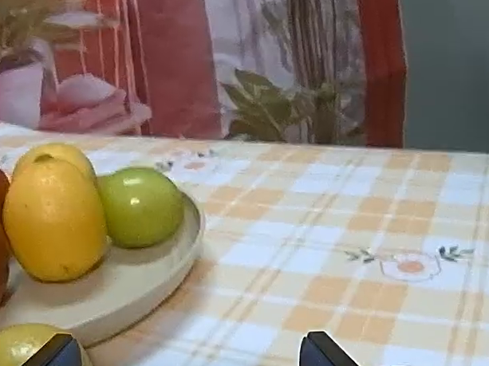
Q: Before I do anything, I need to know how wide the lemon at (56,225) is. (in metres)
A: Best guess: 0.051 metres.
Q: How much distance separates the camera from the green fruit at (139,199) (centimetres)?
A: About 32.6 centimetres.
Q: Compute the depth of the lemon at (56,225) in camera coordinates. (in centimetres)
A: Depth: 29.1 centimetres.
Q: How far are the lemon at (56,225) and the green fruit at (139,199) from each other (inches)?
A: It comes to 2.1 inches.
